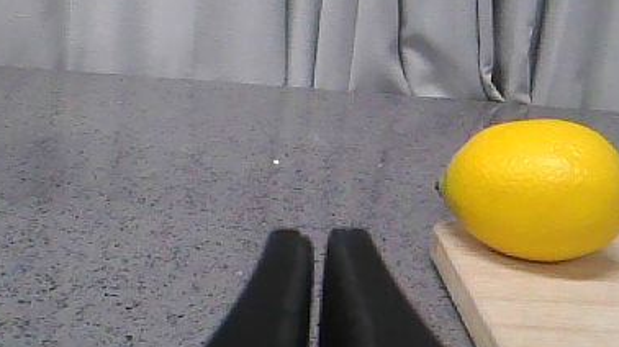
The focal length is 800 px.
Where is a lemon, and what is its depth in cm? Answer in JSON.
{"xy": [544, 190], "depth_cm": 35.6}
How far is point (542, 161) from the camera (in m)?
0.361
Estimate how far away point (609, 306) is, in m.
0.348
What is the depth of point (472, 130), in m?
0.654
